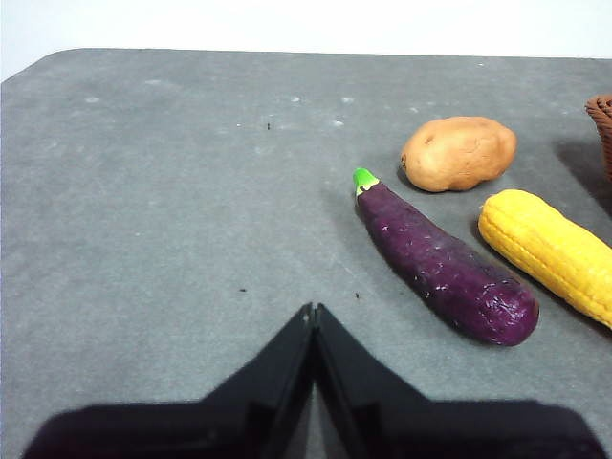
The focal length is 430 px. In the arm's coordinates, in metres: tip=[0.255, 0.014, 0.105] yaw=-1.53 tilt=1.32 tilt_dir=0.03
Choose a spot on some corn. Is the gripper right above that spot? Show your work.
Corn: pixel (550, 251)
Spot straight below the gripper: below the image
Error right in the image: about 0.147 m
Error up in the image: about 0.118 m
Image right, in the arm's axes = (cos(yaw), sin(yaw)) = (cos(-1.53), sin(-1.53)) = (0.041, -0.999)
Image up, in the arm's axes = (-sin(yaw), cos(yaw)) = (0.999, 0.041)
Move = error right * image right + error up * image up = 0.147 * (0.041, -0.999) + 0.118 * (0.999, 0.041) = (0.124, -0.142) m
New position = tip + move = (0.255, 0.014) + (0.124, -0.142) = (0.379, -0.128) m
Length of the move = sqrt(0.124^2 + (-0.142)^2) = 0.189 m
Lined up (within 0.02 m)? 0.189 >= 0.02, so no
